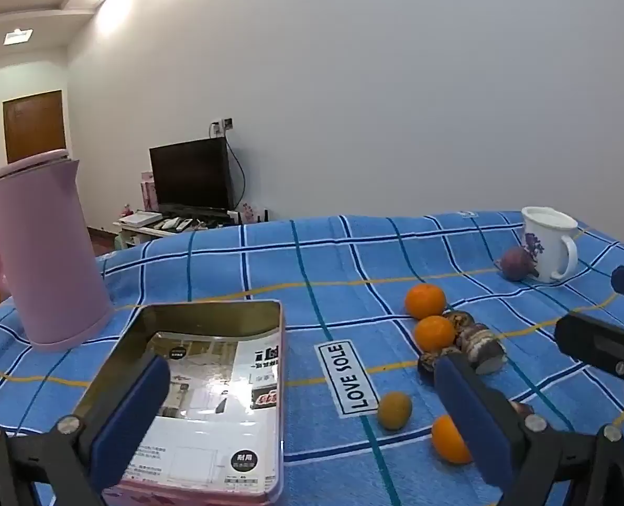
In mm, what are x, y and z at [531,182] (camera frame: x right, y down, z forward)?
(913, -299, 1087)

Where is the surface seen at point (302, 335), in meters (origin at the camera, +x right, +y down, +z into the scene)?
(-0.010, 0.084, 0.322)

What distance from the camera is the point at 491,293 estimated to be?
0.371 metres

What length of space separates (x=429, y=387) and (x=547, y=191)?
126.0 cm

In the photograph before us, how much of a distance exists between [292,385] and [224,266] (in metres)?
0.213

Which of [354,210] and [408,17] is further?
[354,210]

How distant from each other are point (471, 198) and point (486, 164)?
0.555ft

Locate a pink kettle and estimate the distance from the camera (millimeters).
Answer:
[43,246], 258 millimeters

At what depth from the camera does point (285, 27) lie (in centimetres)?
138.2

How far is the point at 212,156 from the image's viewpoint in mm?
1749

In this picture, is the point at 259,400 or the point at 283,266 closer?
the point at 259,400

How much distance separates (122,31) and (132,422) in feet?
10.773

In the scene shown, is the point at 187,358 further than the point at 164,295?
No

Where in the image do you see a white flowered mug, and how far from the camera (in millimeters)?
(548,244), 371 millimeters

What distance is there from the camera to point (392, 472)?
168mm

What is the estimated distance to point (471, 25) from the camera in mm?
969

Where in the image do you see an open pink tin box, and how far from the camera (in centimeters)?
(200,409), 22.5 centimeters

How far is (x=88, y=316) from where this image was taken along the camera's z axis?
0.313m

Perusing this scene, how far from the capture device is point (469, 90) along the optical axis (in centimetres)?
109.5

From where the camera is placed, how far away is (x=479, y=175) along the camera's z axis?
1.204m
